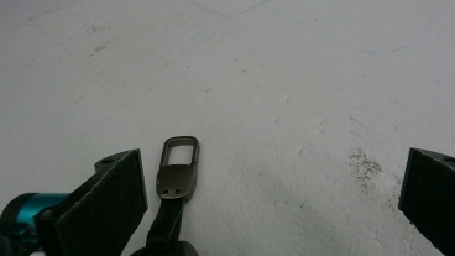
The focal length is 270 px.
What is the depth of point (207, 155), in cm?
16.1
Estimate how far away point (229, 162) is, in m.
0.158
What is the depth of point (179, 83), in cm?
19.6
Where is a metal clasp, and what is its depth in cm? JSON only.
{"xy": [177, 176], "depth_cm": 14.5}
